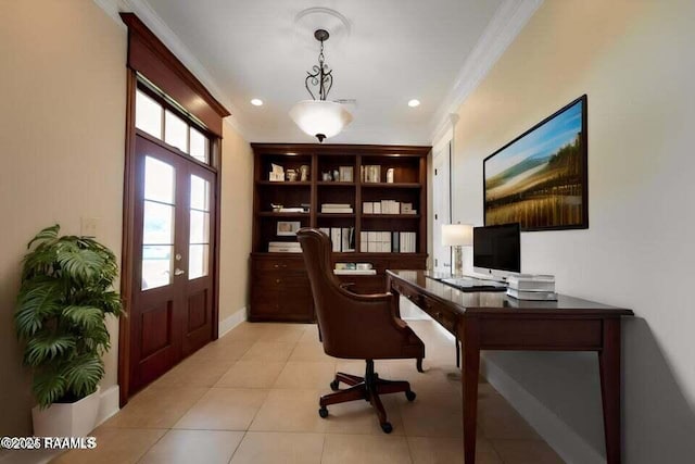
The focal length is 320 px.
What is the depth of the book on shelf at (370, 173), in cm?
457.8
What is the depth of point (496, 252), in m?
1.883
